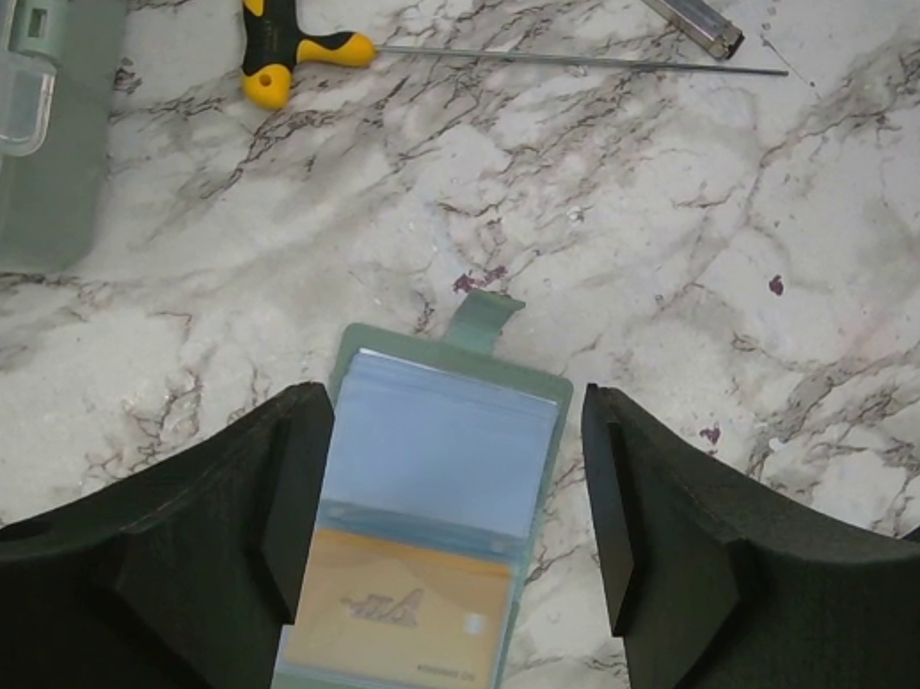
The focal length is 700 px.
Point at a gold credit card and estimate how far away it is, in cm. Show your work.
Pixel: (398, 613)
Edge pixels: (386, 679), (412, 548)
Size in the image = √((412 - 386)² + (679 - 548)²) = 134 px
Physical size ≈ 5.4 cm
Depth = focal length × physical size / size in the image = 700 × 5.4 / 134 = 28.2 cm
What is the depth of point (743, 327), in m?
0.33
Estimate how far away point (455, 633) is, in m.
0.29
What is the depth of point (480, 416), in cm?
30.2
